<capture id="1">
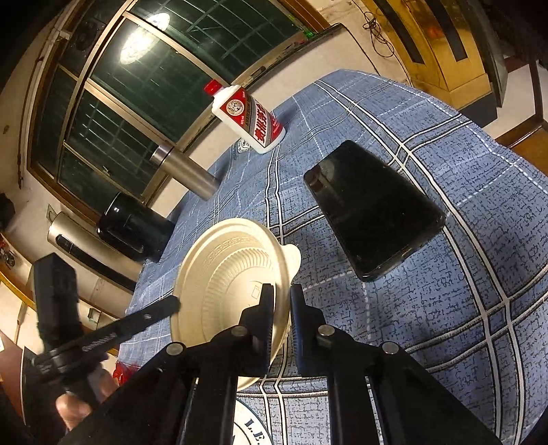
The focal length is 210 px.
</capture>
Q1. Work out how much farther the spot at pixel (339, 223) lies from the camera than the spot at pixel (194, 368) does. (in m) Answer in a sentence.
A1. The depth gap between the spot at pixel (194, 368) and the farther spot at pixel (339, 223) is 0.113 m.

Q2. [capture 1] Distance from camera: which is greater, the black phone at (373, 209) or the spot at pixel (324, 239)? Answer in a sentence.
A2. Comparing the spot at pixel (324, 239) and the black phone at (373, 209), the more distant object is the spot at pixel (324, 239).

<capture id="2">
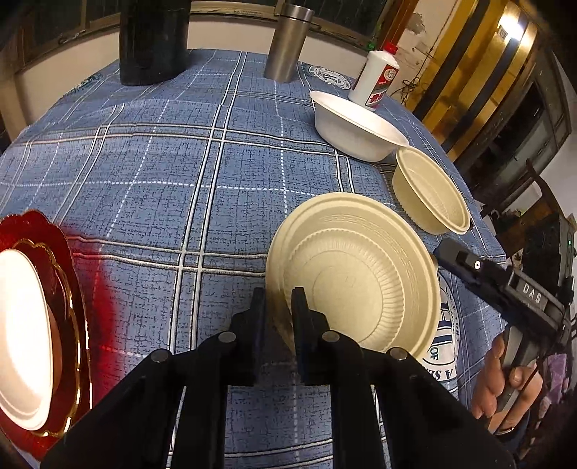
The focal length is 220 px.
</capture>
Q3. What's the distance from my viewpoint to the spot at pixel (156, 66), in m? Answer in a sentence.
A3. Relative to the camera, the spot at pixel (156, 66) sits at a depth of 0.266 m.

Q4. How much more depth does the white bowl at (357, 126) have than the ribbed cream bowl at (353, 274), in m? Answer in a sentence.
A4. How much farther the white bowl at (357, 126) is than the ribbed cream bowl at (353, 274) from the camera: 0.044 m.

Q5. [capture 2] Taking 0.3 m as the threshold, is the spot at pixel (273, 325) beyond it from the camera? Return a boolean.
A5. false

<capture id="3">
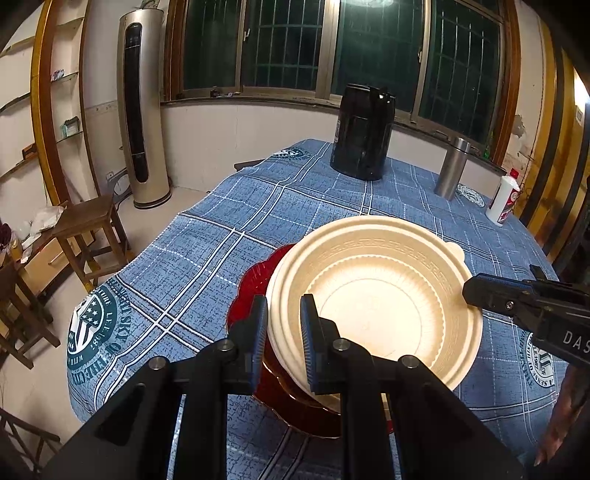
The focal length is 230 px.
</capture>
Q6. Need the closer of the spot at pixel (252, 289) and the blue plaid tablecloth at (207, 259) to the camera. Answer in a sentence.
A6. The spot at pixel (252, 289) and the blue plaid tablecloth at (207, 259) differ in depth, and the closer of them is the spot at pixel (252, 289).

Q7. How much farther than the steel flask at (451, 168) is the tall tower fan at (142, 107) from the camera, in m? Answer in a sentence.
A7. The distance from the camera to the tall tower fan at (142, 107) minus the distance to the steel flask at (451, 168) comes out to 0.721 m.

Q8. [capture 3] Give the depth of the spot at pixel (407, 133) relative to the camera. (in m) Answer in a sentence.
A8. The camera is separated from the spot at pixel (407, 133) by 1.107 m.

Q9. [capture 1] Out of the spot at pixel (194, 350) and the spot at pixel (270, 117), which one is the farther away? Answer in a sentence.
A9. Between the spot at pixel (194, 350) and the spot at pixel (270, 117), the more distant from the lens is the spot at pixel (270, 117).

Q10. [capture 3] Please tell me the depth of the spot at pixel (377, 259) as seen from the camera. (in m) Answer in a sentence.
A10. Seen from the camera, the spot at pixel (377, 259) lies at a depth of 0.175 m.

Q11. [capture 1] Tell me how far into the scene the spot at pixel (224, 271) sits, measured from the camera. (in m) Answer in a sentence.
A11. The spot at pixel (224, 271) has a depth from the camera of 0.188 m.

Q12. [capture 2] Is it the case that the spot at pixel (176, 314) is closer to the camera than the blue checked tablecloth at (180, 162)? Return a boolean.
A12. true

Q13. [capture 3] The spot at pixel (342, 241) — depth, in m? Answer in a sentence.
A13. The spot at pixel (342, 241) has a depth from the camera of 0.169 m.

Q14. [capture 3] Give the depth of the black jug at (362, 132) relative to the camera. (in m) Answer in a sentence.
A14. The picture puts the black jug at (362, 132) at a depth of 0.457 m.

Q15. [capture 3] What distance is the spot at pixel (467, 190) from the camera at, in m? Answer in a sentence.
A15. In camera coordinates, the spot at pixel (467, 190) has a depth of 0.591 m.

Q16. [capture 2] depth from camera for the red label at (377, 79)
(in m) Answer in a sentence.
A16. The distance between the camera and the red label at (377, 79) comes out to 0.341 m.

